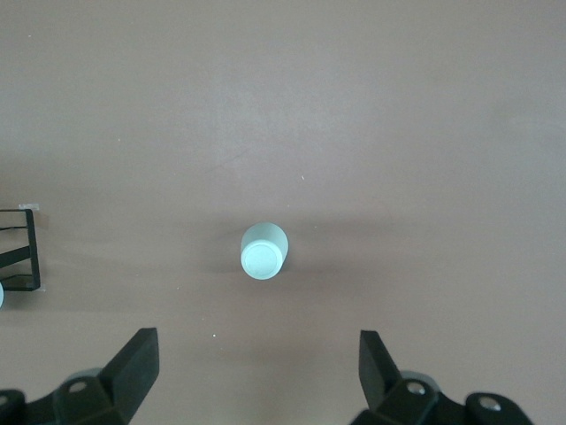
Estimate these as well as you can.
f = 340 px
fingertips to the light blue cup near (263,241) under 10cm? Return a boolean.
false

